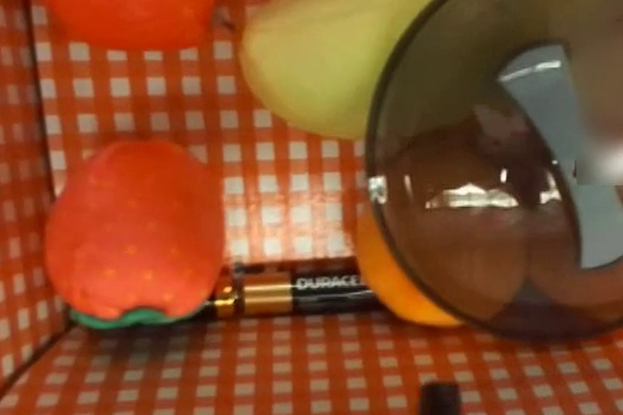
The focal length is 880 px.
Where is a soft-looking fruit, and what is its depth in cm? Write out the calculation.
Location: (133, 224)
Opposite edges: (47, 233), (224, 226)
Size in the image = sqrt((224 - 47)^2 + (233 - 226)^2) = 177 px
Real size: about 4.7 cm
Distance from the camera = focal length * real size / size in the image = 880 * 4.7 / 177 = 23.4 cm
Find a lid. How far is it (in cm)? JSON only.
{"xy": [559, 136], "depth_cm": 23.7}
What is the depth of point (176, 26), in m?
0.24
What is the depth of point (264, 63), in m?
0.24
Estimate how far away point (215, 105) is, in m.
0.28
